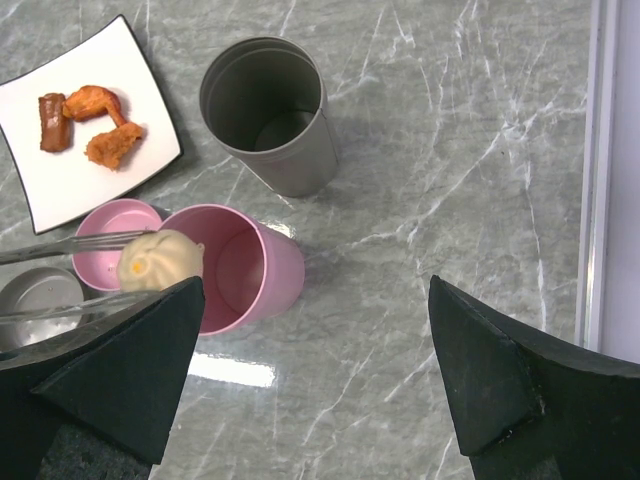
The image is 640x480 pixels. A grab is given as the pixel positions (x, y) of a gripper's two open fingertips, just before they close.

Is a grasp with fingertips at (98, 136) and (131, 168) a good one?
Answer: Yes

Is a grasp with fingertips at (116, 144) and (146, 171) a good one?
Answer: No

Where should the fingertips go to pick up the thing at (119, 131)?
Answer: [[102, 127], [136, 171]]

